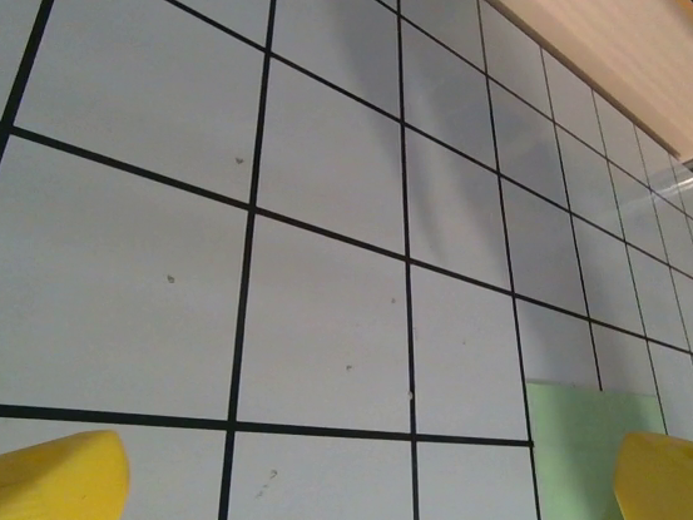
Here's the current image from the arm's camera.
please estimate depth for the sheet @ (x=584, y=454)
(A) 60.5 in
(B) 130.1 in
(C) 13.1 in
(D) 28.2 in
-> C
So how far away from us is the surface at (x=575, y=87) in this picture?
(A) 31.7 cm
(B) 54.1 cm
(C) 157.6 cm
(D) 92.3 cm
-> B
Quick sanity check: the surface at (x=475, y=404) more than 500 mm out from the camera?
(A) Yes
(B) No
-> B
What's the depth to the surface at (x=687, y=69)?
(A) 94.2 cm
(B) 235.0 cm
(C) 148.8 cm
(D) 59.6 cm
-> D
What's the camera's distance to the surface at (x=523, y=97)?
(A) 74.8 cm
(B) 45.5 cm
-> B
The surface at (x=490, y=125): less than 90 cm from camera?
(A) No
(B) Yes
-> B
